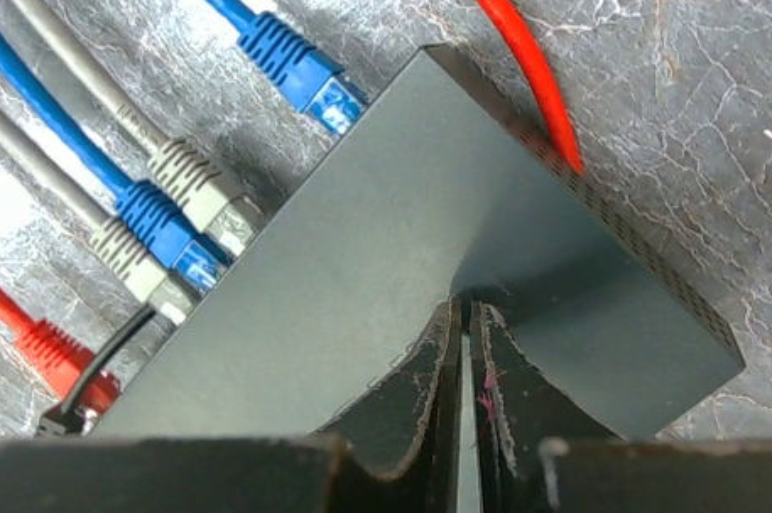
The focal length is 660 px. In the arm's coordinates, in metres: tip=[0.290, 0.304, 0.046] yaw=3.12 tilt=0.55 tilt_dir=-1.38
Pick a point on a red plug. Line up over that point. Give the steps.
Red plug: pixel (53, 353)
Going straight down, the gripper lands at: (486, 260)
Gap right in the picture ≈ -0.123 m
Gap up in the picture ≈ -0.027 m
Picture right, in the arm's axes = (cos(yaw), sin(yaw)) = (cos(3.12), sin(3.12)) = (-1.000, 0.022)
Picture up, in the arm's axes = (-sin(yaw), cos(yaw)) = (-0.022, -1.000)
Move = gap right × picture right + gap up × picture up = -0.123 × (-1.000, 0.022) + (-0.027) × (-0.022, -1.000) = (0.124, 0.024) m
Goal = tip + move = (0.290, 0.304) + (0.124, 0.024) = (0.414, 0.328) m
Length of the move = √(0.124² + 0.024²) = 0.126 m
Lined up to begin with (within 0.02 m)? 0.126 ≥ 0.02, so no
